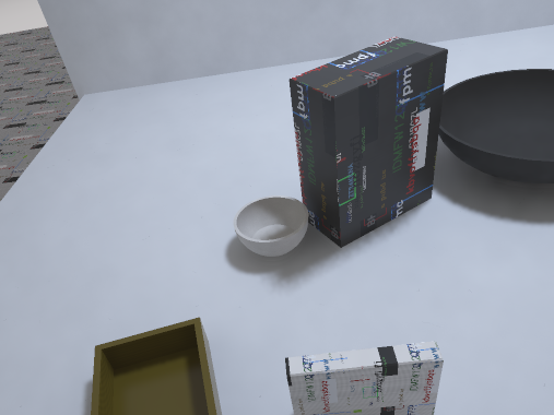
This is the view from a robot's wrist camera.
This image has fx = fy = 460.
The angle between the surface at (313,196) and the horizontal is 90 deg.
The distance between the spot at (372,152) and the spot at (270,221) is 11.1cm.
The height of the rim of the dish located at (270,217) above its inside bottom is 2.3cm.
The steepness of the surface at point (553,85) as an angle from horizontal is 63 deg.
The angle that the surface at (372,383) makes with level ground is 90 deg.
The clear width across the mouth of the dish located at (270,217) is 5.7cm.
